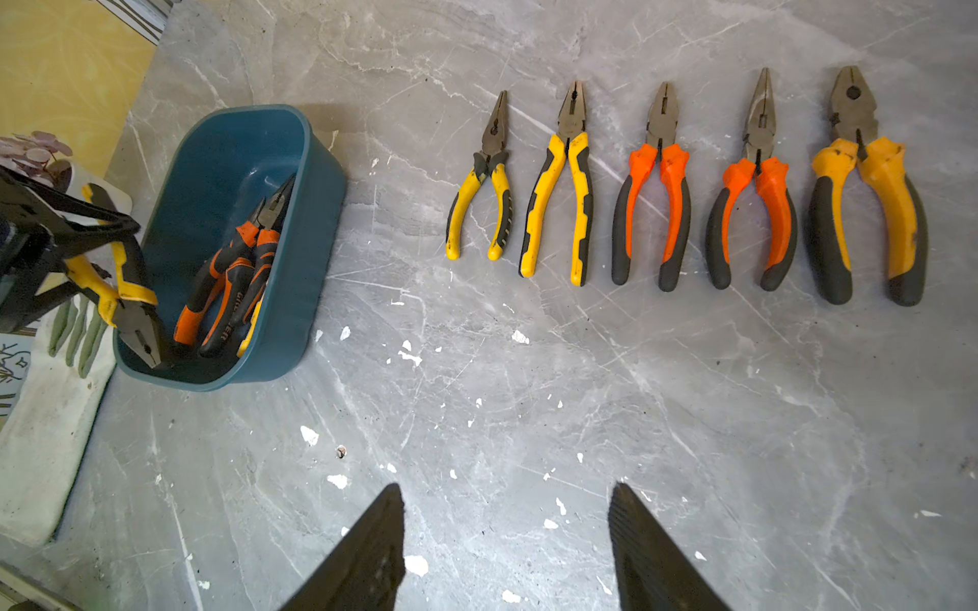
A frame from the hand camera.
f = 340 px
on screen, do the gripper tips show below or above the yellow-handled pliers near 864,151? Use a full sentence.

The gripper tips appear below the yellow-handled pliers near 864,151 in the photo.

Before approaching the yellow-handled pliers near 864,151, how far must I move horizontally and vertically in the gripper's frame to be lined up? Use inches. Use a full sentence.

To center the yellow-handled pliers near 864,151 on the tool axis, the gripper moves 9.9 in to the right and 2.8 in up.

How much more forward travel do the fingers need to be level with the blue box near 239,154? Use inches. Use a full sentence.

Moving straight along its axis, the tool tip reaches the level of the blue box near 239,154 after 13.3 in.

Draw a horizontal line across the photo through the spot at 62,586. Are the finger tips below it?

No.

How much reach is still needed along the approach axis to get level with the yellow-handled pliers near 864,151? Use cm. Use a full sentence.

The forward distance from the fingertips along the tool axis to the yellow-handled pliers near 864,151 is 19.8 cm.

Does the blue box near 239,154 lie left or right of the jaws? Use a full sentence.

The blue box near 239,154 lies to the gripper's left.

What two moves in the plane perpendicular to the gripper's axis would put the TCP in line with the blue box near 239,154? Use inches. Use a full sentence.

In gripper coordinates, pointing the fingers straight at the blue box near 239,154 calls for a shift of 11.2 in to the left and 2.4 in up.

